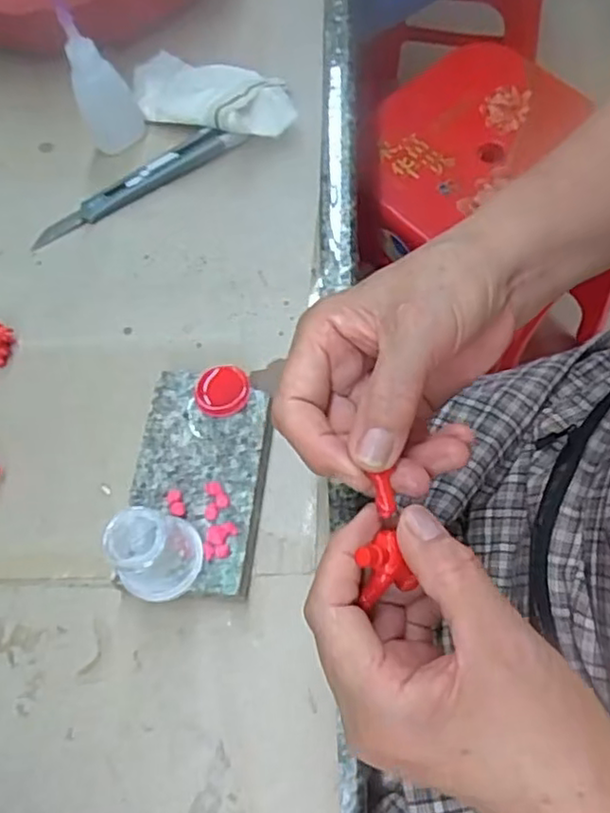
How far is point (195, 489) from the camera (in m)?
0.309
